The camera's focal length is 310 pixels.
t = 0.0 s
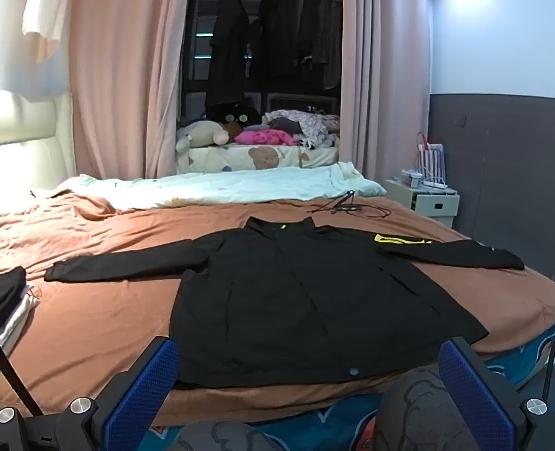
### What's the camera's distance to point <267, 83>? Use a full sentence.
Relative to the camera, point <267, 83> sits at a depth of 91.2 in.

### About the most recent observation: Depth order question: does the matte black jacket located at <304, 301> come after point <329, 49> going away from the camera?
no

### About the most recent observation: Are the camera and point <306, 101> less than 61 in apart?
no

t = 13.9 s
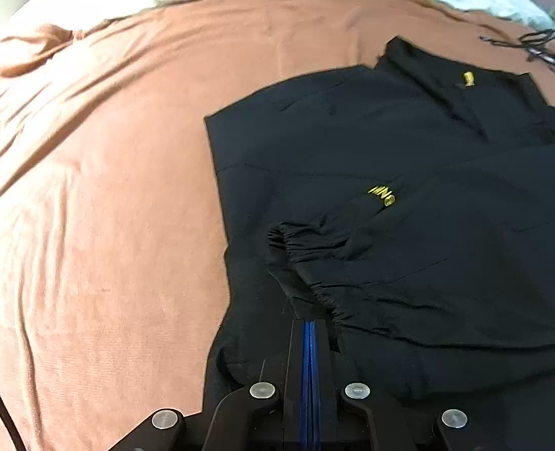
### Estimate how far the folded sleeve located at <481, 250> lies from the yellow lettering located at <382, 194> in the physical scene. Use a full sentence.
Measured in 3D, the distance from the yellow lettering located at <382, 194> to the folded sleeve located at <481, 250> is 3.0 in.

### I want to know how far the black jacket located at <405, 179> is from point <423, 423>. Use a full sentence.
The distance from the black jacket located at <405, 179> to point <423, 423> is 7.1 in.

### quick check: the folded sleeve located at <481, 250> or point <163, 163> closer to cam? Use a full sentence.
In the depth comparison of the folded sleeve located at <481, 250> and point <163, 163>, the closer one is the folded sleeve located at <481, 250>.

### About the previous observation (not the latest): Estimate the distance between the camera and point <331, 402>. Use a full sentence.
Point <331, 402> sits 15.5 in from the camera.

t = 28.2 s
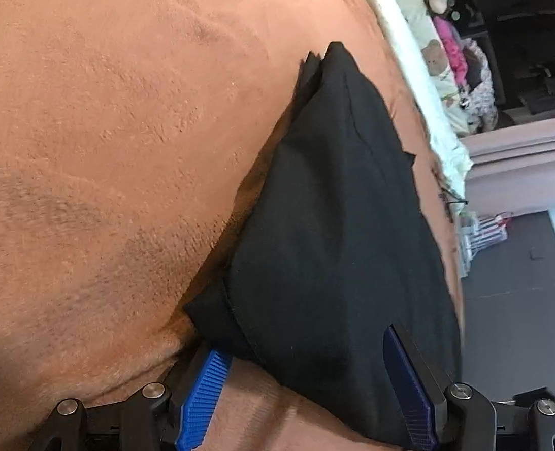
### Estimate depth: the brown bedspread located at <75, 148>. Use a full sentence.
The brown bedspread located at <75, 148> lies at roughly 3.8 in from the camera.

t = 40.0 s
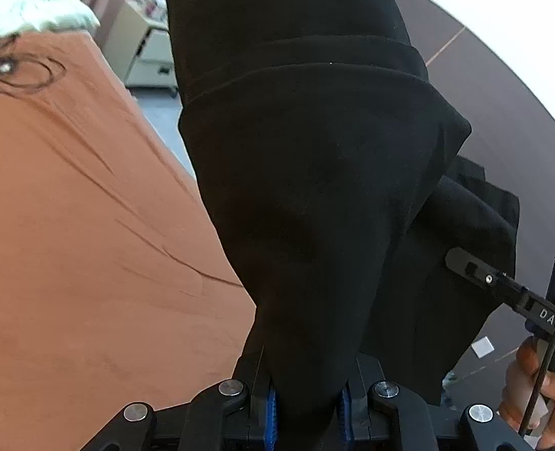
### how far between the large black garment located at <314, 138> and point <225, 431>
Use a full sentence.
In the real scene, the large black garment located at <314, 138> and point <225, 431> are separated by 3.2 in, point to point.

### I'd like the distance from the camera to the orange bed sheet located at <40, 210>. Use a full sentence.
From where the picture was taken, the orange bed sheet located at <40, 210> is about 13.5 in away.

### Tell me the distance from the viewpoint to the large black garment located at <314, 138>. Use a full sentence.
By my estimate, the large black garment located at <314, 138> is 3.3 in from the camera.

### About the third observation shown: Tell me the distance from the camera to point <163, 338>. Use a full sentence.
The distance between the lens and point <163, 338> is 4.4 in.

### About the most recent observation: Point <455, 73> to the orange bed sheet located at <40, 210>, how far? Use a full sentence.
The direct distance between point <455, 73> and the orange bed sheet located at <40, 210> works out to 49.0 in.

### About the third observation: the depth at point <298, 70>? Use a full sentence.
The range from the camera to point <298, 70> is 10.3 in.

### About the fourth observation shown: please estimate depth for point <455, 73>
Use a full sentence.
Point <455, 73> sits 35.9 in from the camera.

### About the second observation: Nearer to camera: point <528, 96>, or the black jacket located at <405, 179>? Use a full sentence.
Of point <528, 96> and the black jacket located at <405, 179>, the lower depth value goes to the black jacket located at <405, 179>.

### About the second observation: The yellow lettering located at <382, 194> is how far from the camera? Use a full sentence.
From the lens, the yellow lettering located at <382, 194> is about 7.9 in away.

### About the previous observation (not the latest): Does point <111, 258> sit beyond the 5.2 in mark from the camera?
no

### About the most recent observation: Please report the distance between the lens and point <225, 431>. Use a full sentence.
From the lens, point <225, 431> is about 2.5 in away.

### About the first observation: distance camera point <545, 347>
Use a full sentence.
The z-distance from the camera to point <545, 347> is 20.2 in.

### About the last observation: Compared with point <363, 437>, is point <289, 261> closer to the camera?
no

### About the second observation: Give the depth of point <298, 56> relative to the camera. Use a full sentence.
The camera sees point <298, 56> at a depth of 13.8 in.

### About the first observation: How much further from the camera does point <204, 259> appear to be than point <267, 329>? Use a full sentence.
Seen from the camera, point <204, 259> lies further off than point <267, 329> by about 9.3 in.

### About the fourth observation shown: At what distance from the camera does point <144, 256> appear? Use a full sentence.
By my estimate, point <144, 256> is 16.0 in from the camera.

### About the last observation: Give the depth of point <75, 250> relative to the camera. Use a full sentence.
The range from the camera to point <75, 250> is 13.7 in.

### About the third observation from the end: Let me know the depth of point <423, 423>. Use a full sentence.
The camera is separated from point <423, 423> by 2.4 in.

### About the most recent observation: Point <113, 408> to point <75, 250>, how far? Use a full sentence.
As the crow flies, point <113, 408> to point <75, 250> is 8.0 in.

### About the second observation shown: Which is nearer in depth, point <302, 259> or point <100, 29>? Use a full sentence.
Of point <302, 259> and point <100, 29>, the lower depth value goes to point <302, 259>.

